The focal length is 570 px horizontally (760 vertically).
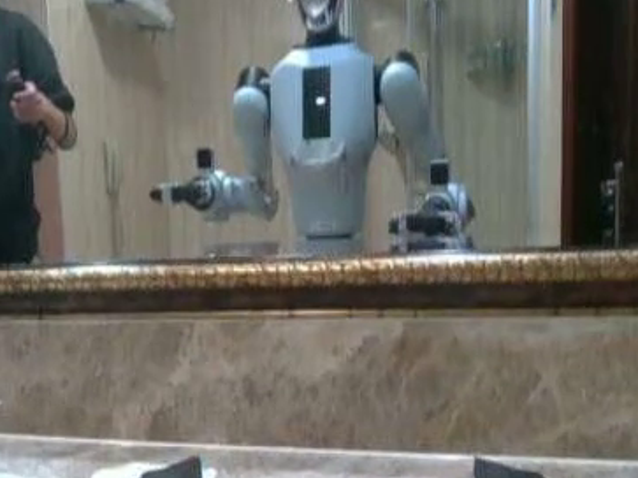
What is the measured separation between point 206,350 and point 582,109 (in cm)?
120.6

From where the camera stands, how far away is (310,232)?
148.0 cm

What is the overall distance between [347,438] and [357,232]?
0.82 metres

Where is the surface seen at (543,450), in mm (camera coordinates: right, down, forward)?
(248, 175, 622)

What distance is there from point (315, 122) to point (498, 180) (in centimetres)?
152.6

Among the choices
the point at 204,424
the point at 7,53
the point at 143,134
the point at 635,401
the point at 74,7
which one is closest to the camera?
the point at 635,401

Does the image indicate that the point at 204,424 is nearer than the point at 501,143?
Yes

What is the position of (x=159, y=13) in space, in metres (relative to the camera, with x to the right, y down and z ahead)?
(-0.715, -0.754, 2.581)

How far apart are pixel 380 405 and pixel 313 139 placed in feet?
2.79

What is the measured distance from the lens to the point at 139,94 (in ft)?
8.95

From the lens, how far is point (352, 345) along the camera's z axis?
26.55 inches

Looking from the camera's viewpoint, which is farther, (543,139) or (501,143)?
(501,143)

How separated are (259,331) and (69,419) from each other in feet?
0.95

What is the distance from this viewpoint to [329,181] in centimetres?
145.0

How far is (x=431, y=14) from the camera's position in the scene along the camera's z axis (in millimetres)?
2755

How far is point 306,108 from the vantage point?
4.775 feet

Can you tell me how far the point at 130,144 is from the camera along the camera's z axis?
2627 mm

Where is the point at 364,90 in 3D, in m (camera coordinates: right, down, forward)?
(0.114, -0.278, 1.451)

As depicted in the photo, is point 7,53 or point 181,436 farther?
point 7,53

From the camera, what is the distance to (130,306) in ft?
2.46

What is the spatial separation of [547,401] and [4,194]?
1.65 meters

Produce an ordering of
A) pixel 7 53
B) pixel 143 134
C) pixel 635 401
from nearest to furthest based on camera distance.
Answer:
pixel 635 401, pixel 7 53, pixel 143 134

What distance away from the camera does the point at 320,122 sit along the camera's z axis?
1442mm
